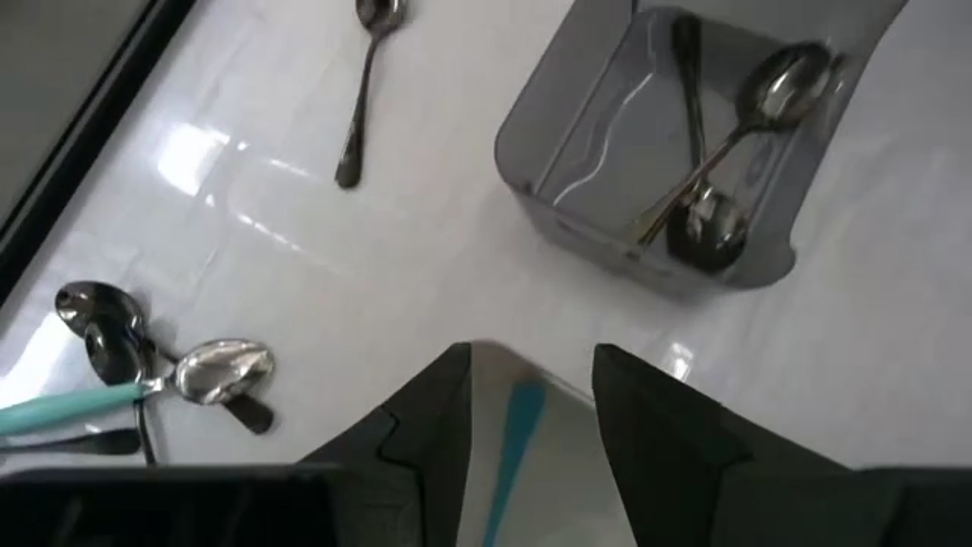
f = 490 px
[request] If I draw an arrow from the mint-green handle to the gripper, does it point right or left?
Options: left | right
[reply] right
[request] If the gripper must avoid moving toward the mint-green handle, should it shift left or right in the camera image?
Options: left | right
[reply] right
